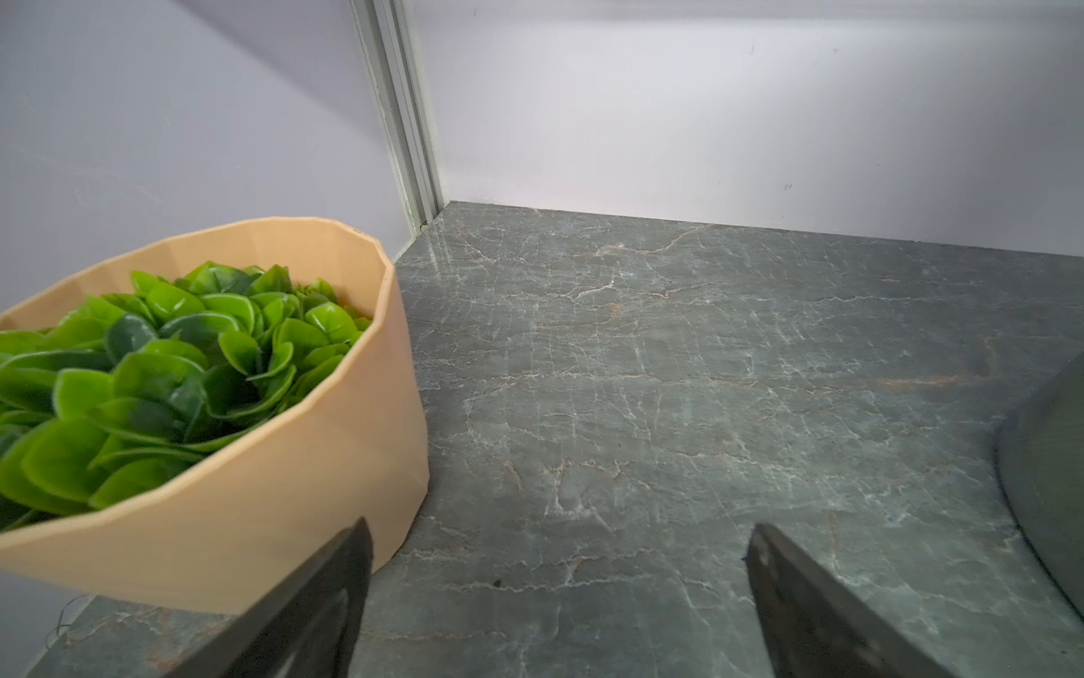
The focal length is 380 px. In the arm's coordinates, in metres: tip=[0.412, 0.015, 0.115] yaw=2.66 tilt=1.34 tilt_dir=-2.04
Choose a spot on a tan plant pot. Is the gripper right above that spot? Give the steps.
Tan plant pot: pixel (201, 542)
Going straight down, the gripper lands at: (551, 663)
Offset right in the picture ≈ -0.091 m
Offset up in the picture ≈ 0.004 m
Picture right, in the arm's axes = (cos(yaw), sin(yaw)) = (cos(2.66), sin(2.66)) = (-0.886, 0.463)
Picture up, in the arm's axes = (-sin(yaw), cos(yaw)) = (-0.463, -0.886)
Move = offset right * picture right + offset up * picture up = -0.091 * (-0.886, 0.463) + 0.004 * (-0.463, -0.886) = (0.079, -0.046) m
Goal = tip + move = (0.412, 0.015) + (0.079, -0.046) = (0.491, -0.031) m
Length of the move = sqrt(0.079^2 + (-0.046)^2) = 0.091 m
Lined up (within 0.02 m)? 0.091 >= 0.02, so no
